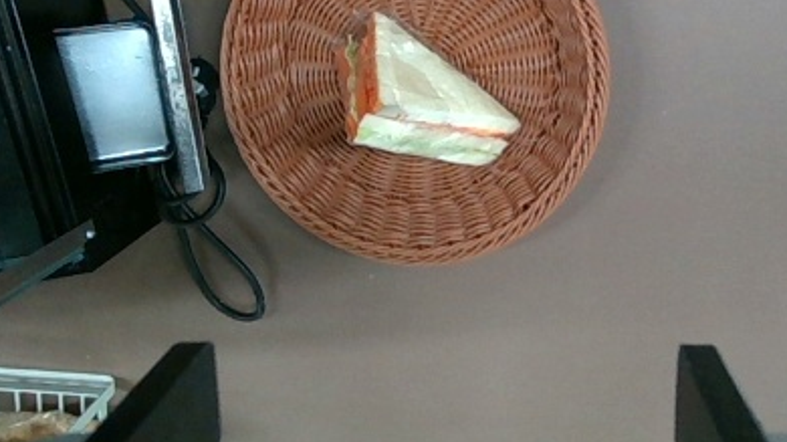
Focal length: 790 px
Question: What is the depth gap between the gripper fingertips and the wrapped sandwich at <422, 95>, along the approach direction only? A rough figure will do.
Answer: About 39 cm, forward only.

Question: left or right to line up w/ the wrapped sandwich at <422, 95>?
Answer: Should be left.

